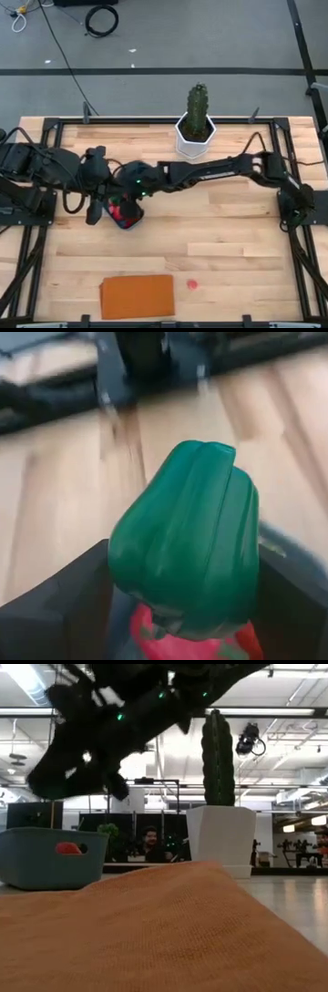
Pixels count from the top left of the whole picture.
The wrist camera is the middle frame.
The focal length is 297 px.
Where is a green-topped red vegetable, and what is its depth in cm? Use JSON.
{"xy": [186, 543], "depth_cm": 7.3}
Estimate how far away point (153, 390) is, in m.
0.323
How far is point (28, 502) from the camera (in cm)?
31.0
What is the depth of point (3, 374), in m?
0.467
